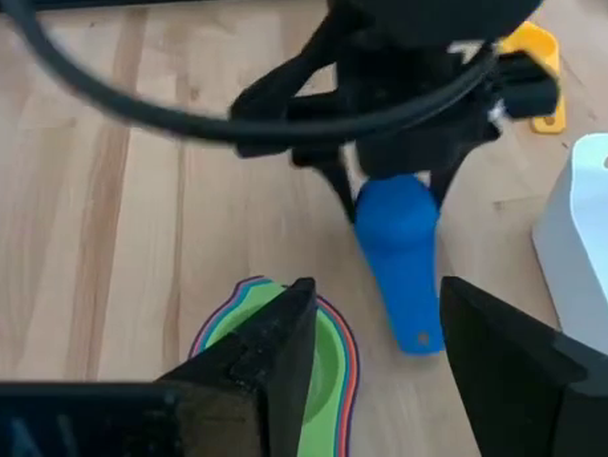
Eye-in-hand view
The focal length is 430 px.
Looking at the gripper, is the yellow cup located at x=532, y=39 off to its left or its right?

right

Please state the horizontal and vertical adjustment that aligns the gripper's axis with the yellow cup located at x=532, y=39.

right by 177 mm, up by 74 mm

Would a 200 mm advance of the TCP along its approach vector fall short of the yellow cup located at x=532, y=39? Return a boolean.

true

